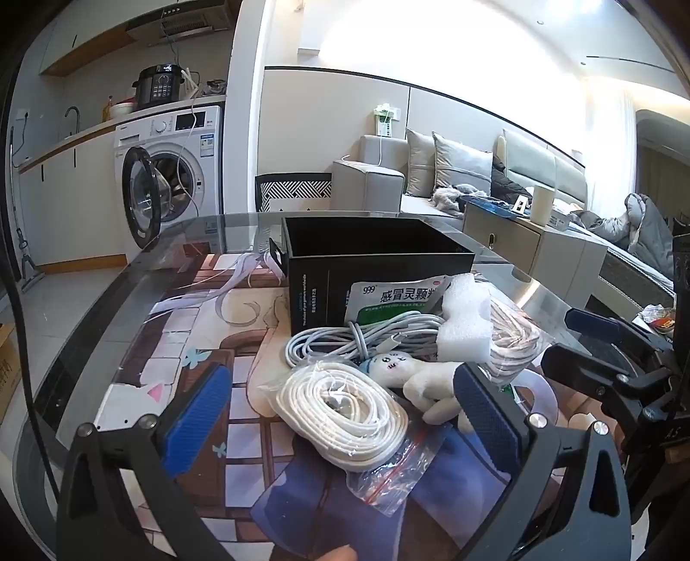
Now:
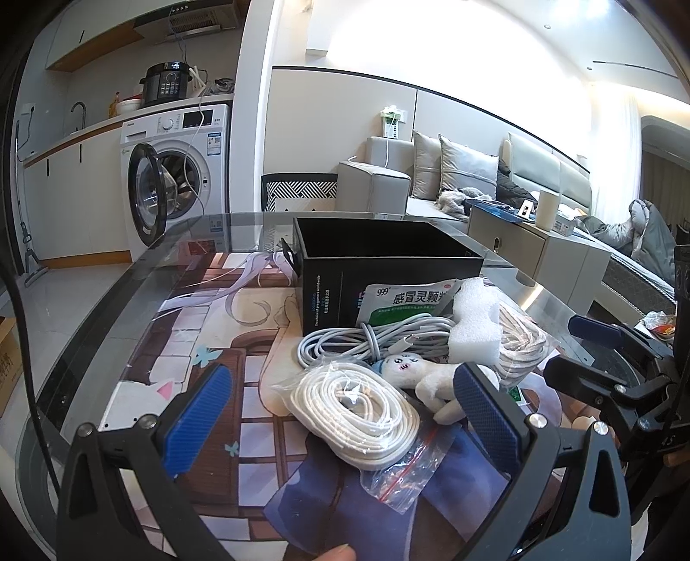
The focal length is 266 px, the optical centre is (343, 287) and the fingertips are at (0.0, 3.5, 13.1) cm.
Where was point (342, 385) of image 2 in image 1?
[327, 385]
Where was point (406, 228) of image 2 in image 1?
[396, 226]
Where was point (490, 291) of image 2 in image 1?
[481, 287]
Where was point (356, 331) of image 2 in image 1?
[344, 330]
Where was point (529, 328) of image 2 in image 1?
[521, 324]
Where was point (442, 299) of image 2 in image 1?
[431, 296]
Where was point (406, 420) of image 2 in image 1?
[394, 421]
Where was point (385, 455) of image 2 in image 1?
[372, 457]
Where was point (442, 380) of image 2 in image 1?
[430, 379]
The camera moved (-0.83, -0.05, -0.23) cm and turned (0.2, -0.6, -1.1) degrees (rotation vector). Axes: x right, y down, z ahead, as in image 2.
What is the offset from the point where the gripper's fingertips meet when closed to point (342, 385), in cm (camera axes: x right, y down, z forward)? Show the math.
Match in image 1: (327, 385)
Lens distortion: too large to triangulate
Estimated depth ≈ 15.8 cm
Right of the camera ≈ -0.1 cm
Down from the camera ≈ 6.1 cm
From the fingertips = (right, down, depth) - fingertips = (-0.1, 6.1, 15.8) - (0.0, 3.5, 13.1) = (-0.1, 2.6, 2.7) cm
Between the fingers? no
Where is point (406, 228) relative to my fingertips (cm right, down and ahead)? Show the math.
Match in image 1: (396, 226)
Lens distortion: small
Corrected for the turn = (396, 226) rotated by (-0.2, 0.6, 1.1) degrees = (400, 228)
Disparity in x = 400 - 406 = -6 px, too small to triangulate
Estimated depth ≈ 32.6 cm
Right of the camera ≈ 8.0 cm
Down from the camera ≈ -7.4 cm
From the fingertips = (right, down, depth) - fingertips = (8.0, -7.4, 32.6) - (0.0, 3.5, 13.1) = (8.0, -10.9, 19.5) cm
Between the fingers? no
